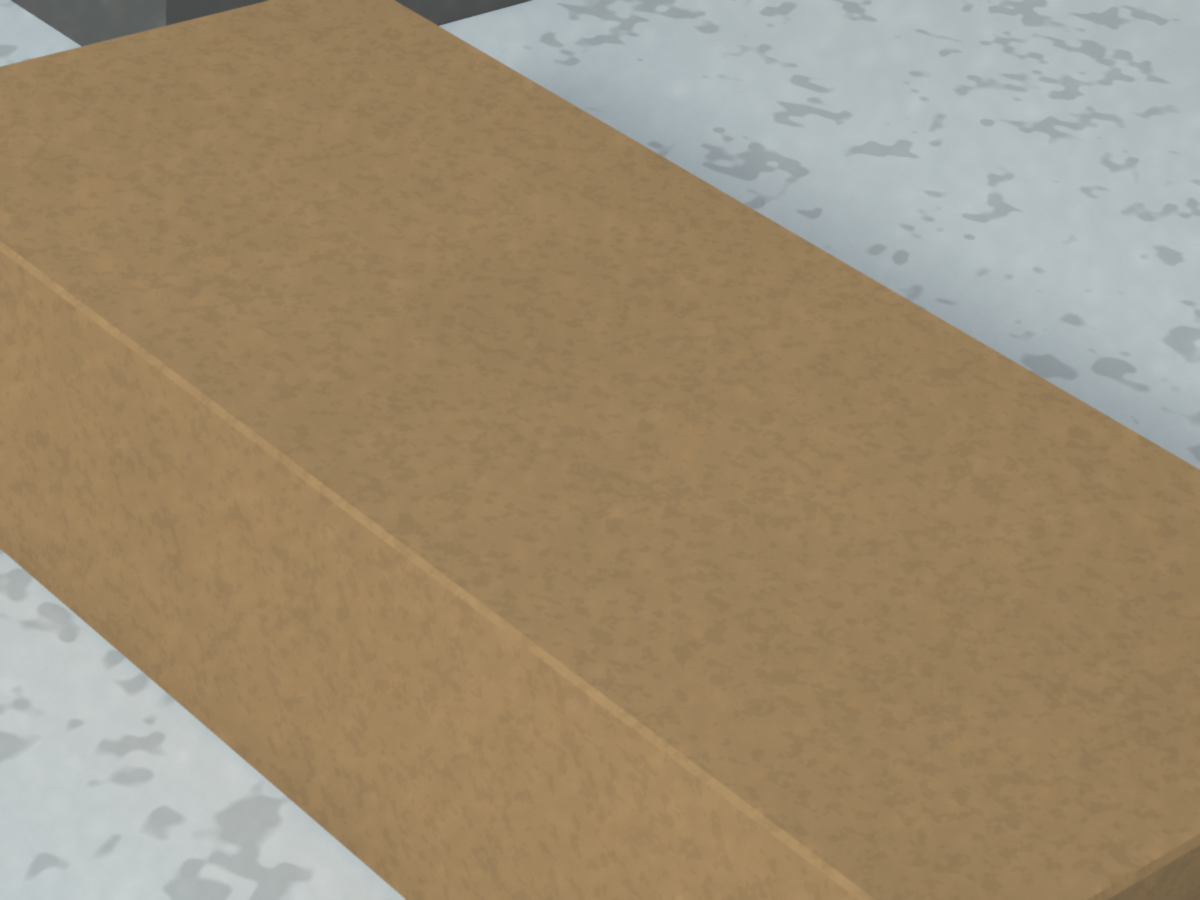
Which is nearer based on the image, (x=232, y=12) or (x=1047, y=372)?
(x=232, y=12)

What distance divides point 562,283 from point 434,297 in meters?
0.020

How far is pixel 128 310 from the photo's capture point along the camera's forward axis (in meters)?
0.423

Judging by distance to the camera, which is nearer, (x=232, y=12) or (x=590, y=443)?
(x=590, y=443)

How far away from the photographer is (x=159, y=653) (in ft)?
1.425

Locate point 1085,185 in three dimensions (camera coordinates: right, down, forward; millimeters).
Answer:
(98, -53, 610)

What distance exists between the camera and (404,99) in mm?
489

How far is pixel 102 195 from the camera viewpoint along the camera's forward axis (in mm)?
451

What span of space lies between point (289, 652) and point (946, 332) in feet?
0.353

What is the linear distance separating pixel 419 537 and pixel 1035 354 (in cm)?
19.7

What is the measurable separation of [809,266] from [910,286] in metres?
0.115

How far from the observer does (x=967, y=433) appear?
16.43 inches

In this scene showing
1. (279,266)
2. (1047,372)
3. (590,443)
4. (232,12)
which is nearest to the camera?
(590,443)

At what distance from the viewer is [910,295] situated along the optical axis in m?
0.563

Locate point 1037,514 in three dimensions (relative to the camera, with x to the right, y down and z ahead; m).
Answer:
(0.058, 0.009, 0.401)

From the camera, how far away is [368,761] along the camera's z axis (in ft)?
1.313

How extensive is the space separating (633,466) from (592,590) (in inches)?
1.19

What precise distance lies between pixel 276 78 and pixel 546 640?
0.514 ft

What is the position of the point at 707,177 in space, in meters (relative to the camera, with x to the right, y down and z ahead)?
(0.021, -0.053, 0.596)

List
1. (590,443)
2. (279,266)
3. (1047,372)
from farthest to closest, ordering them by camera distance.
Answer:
(1047,372) > (279,266) > (590,443)

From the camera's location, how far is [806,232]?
22.84 inches

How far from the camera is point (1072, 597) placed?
38.5cm

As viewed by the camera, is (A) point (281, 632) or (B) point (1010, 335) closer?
(A) point (281, 632)
